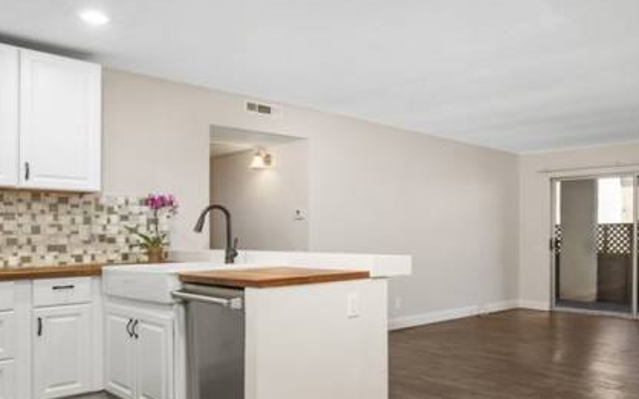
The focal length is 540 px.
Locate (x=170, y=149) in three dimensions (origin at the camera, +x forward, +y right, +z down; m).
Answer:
(4.89, -1.19, -0.41)

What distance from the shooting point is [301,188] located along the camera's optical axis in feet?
19.6

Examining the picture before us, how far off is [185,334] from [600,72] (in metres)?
3.63

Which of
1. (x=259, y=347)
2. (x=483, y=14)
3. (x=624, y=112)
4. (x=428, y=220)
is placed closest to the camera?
(x=259, y=347)

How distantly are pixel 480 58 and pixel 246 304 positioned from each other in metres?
2.58

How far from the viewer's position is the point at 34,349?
376cm

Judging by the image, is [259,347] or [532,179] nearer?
[259,347]

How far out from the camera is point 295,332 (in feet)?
8.90

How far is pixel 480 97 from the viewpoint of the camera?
198 inches

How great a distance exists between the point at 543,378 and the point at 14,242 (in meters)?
4.03

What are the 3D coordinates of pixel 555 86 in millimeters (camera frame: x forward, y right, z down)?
(4552, 2122, -1022)

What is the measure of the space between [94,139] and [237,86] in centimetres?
134

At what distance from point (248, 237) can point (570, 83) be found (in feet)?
13.8

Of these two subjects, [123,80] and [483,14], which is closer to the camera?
[483,14]

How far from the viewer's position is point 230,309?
109 inches

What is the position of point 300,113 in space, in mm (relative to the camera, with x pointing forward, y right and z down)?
(5816, -151, -885)

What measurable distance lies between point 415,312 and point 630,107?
137 inches

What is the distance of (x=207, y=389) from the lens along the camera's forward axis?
9.84 ft

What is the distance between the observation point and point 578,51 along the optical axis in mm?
3668

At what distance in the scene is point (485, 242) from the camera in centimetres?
764

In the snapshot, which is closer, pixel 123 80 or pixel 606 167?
pixel 123 80

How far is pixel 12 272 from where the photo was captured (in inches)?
147

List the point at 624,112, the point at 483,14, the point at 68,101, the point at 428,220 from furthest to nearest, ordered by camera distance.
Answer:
the point at 428,220 > the point at 624,112 > the point at 68,101 > the point at 483,14
